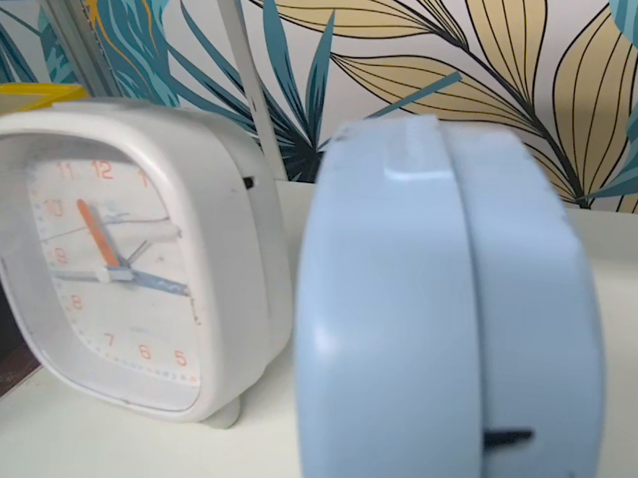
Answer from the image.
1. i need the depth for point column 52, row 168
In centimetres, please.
17.8
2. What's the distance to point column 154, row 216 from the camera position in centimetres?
16.0
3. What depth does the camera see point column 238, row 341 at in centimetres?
15.6
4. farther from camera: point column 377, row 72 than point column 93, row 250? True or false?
True
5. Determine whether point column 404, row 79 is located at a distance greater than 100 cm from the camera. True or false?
False
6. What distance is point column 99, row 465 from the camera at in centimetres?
17.9
